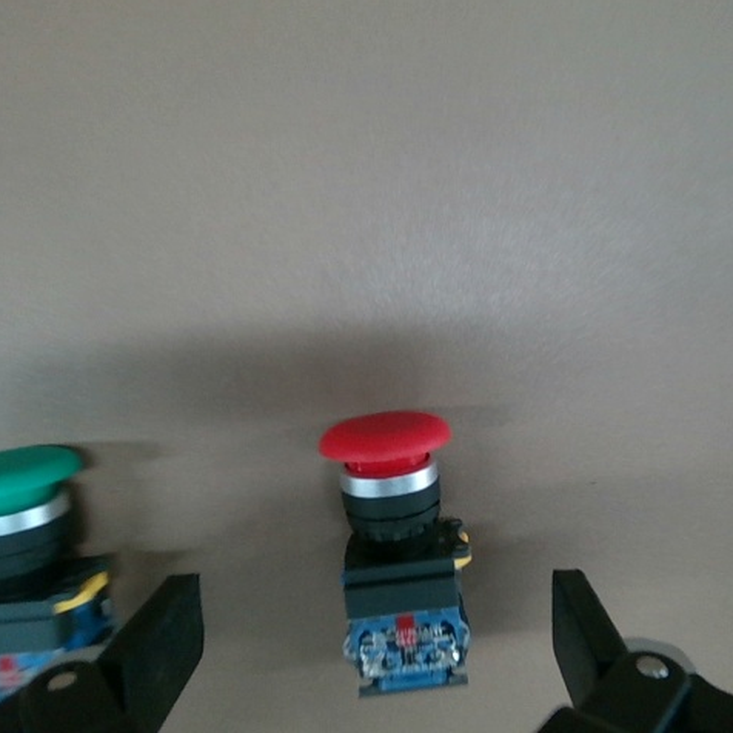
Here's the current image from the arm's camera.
tcp to the red button at (387, 525) along the approach axis, how far
Report lengths in m. Return JSON.
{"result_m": 0.010}
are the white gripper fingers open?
The gripper fingers are black, not white, and they're open.
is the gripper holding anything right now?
No, nothing's gripped.
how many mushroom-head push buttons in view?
There are two, counting the one cut off at the edge.
left/right + up/down from the gripper axis to the red button at (387, 525)
Report lengths in m. Return JSON. Positive means right and down.
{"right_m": 0.002, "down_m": -0.012}
